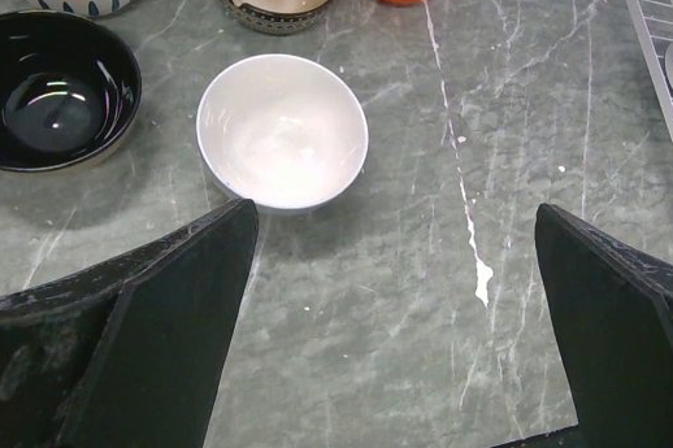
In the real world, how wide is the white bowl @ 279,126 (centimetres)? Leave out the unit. 11.6
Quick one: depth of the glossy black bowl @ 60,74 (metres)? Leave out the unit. 0.351
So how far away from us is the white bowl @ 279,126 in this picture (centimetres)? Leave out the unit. 40.2
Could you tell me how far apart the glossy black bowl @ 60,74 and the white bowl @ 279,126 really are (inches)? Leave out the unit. 6.1
